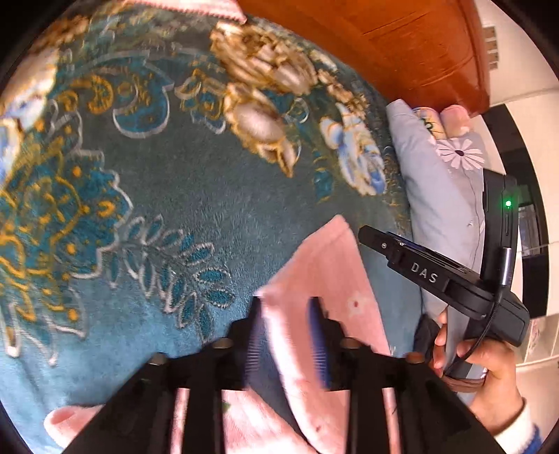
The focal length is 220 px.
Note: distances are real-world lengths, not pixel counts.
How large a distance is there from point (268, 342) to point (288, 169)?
17.7cm

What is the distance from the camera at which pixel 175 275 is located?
13.5cm

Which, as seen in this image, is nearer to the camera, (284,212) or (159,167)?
(159,167)

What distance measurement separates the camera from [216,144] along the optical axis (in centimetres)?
17.3

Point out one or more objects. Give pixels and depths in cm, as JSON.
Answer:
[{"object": "pale blue pillow", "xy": [440, 195], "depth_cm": 38.9}]

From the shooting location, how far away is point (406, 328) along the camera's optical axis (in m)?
0.360

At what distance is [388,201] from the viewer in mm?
385

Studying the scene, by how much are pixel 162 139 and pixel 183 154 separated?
0.93 inches

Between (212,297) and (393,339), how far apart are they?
329mm

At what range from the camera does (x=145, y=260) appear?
122mm

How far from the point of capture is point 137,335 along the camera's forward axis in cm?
10.7

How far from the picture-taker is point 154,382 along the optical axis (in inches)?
1.99

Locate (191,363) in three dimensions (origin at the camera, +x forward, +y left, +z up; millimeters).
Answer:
(68, 35, -45)

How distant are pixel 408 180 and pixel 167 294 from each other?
0.551 meters

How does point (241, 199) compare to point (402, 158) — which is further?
point (402, 158)

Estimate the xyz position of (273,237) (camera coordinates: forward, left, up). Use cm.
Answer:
(19.5, 0.9, 0.7)

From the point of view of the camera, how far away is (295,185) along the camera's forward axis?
0.227 meters
